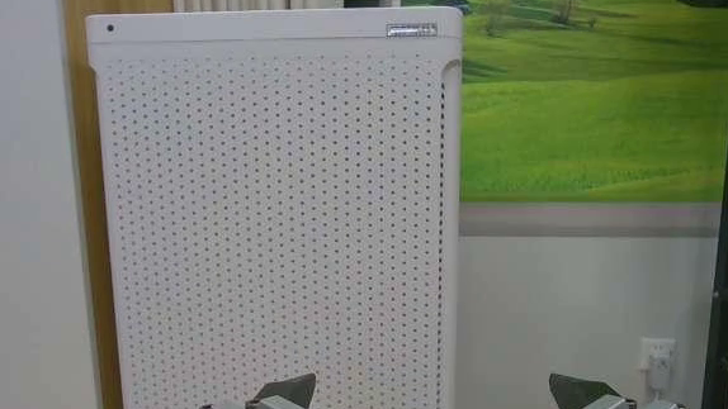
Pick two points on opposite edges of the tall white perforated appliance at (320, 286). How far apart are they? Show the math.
Physical size ≈ 54.0 cm
Endpoints: (114, 291), (454, 283)
Size in the image = √((454 − 114)² + (291 − 283)²) = 340 px
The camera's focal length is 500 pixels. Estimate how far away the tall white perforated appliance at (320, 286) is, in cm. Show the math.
Depth = focal length × physical size ÷ size in the image = 500 × 54.0 ÷ 340 = 79.4 cm
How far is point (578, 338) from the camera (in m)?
1.27
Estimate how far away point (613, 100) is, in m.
1.17
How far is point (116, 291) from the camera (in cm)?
79.3
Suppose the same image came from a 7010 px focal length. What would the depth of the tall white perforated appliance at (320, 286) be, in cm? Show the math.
Depth = focal length × physical size ÷ size in the image = 7010 × 54.0 ÷ 340 = 1113.4 cm
